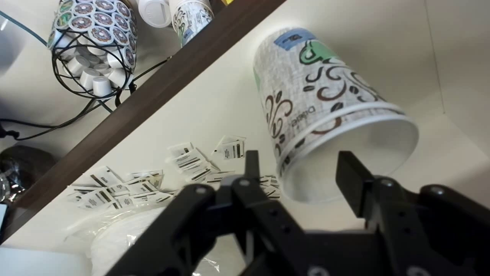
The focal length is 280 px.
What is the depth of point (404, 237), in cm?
8.4
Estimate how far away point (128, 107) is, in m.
0.295
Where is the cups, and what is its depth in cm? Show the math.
Location: (314, 84)
Opposite edges: (276, 169), (357, 73)
Span in pixels = √((357 - 276)² + (169 - 73)²) = 126 px
True span ≈ 7.9 cm
Distance from the camera = focal length · true span / span in pixels = 280 · 7.9 / 126 = 17.6 cm
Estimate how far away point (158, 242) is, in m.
0.088
